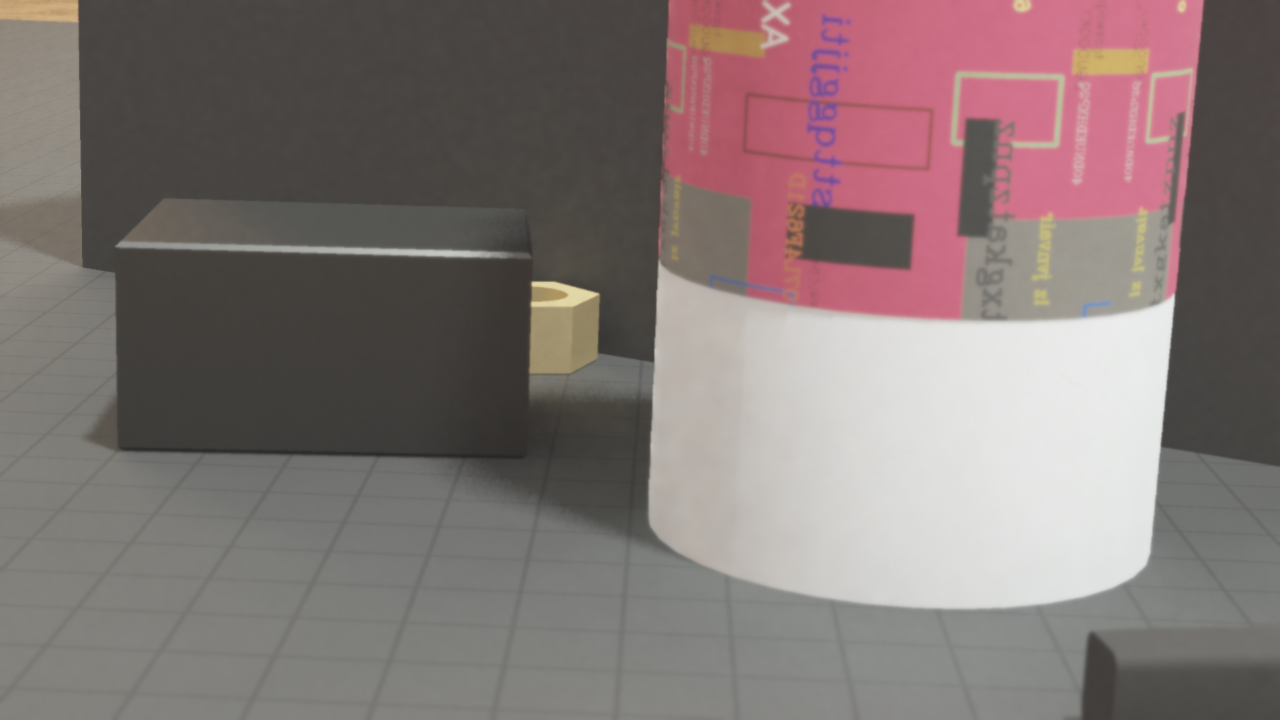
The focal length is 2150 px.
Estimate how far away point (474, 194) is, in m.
0.45
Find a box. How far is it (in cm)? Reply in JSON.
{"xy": [324, 329], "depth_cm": 35.1}
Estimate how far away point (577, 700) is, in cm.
25.5
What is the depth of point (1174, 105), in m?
0.29
